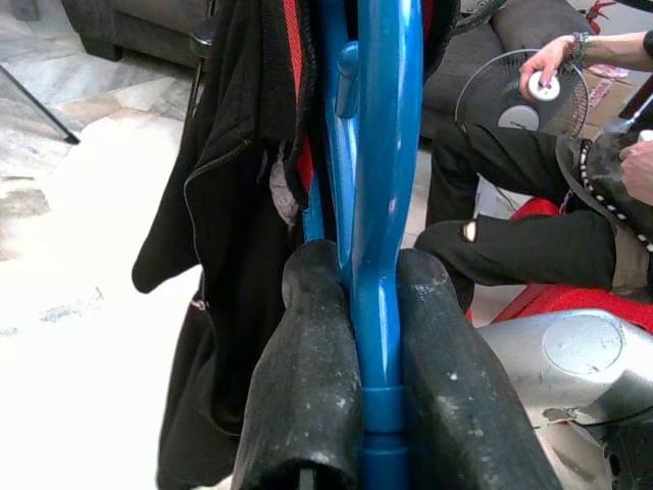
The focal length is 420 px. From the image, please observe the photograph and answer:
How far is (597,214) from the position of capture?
2.598 ft

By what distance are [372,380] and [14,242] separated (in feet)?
4.090

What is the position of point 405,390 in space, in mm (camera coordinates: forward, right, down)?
(64, 11, 22)

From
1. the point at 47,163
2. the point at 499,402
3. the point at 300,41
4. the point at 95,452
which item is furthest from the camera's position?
the point at 47,163

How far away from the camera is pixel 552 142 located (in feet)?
2.995

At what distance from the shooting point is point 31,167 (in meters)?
1.194

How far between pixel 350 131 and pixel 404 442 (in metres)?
0.060

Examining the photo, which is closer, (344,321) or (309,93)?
(344,321)

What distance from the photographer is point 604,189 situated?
0.793m

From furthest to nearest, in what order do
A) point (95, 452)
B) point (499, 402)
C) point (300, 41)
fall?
point (95, 452) > point (300, 41) > point (499, 402)

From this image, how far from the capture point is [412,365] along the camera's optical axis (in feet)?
0.208

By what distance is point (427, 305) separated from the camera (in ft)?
0.231

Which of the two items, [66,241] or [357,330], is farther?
[66,241]

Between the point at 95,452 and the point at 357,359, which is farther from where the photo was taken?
the point at 95,452

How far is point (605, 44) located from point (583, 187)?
0.286m

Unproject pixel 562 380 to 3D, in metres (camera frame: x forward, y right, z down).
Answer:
(0.321, 0.180, 0.104)

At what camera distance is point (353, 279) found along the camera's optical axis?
70 millimetres

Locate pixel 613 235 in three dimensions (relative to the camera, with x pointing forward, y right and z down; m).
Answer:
(0.767, 0.527, -0.023)

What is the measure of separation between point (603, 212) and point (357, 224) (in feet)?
2.891

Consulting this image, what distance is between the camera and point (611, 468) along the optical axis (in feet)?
1.066

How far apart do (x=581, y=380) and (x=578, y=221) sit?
57.7 centimetres

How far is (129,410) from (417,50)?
37.14 inches

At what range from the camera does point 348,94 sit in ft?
0.281
